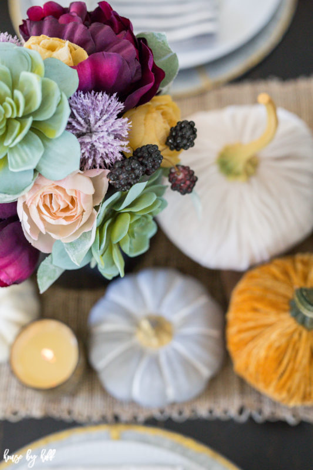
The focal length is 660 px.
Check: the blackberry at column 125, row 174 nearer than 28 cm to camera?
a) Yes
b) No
b
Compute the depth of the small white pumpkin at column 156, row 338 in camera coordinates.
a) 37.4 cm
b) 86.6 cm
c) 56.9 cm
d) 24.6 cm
c
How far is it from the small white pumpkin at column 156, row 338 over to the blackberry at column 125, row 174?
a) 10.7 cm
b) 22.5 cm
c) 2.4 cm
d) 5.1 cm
b
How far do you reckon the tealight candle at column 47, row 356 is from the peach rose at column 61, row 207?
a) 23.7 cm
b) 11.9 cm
a
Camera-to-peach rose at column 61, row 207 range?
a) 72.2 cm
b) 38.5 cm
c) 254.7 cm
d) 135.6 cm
b
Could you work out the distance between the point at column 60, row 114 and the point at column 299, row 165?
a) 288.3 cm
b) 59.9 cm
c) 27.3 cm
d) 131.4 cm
c
